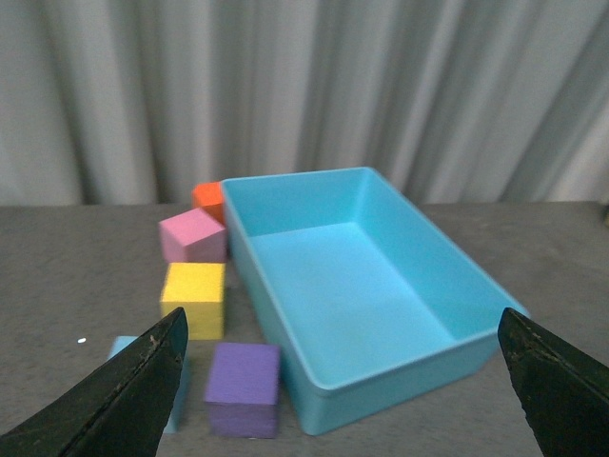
Q1. Looking at the image, is the yellow cube situated on the gripper's left or right?
A1. Left.

Q2. how far forward must the claw go to be level with the yellow cube
Measure in mm.
A2. Around 238 mm.

